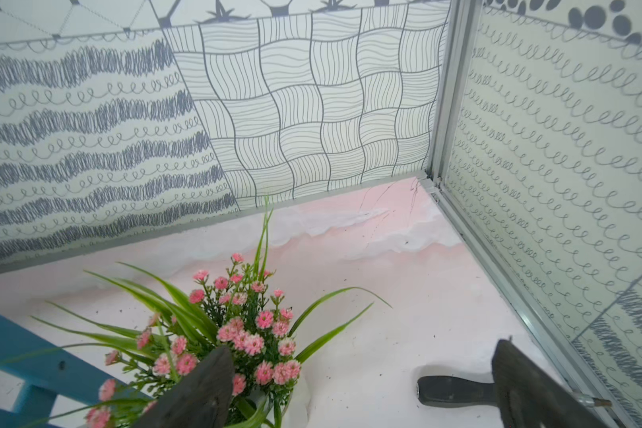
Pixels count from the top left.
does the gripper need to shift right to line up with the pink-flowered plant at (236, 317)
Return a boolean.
False
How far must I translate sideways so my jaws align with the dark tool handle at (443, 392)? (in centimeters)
About 8.0 centimeters right.
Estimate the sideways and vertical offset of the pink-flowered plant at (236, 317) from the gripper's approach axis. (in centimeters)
Move the gripper 8.3 centimeters left and 5.4 centimeters down.
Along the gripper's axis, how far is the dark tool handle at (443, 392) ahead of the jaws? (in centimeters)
9.3 centimeters ahead.
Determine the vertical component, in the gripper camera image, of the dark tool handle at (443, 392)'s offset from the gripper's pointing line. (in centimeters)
You need 17.5 centimeters down.
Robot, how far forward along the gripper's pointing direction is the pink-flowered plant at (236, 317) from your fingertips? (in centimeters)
About 6.6 centimeters.
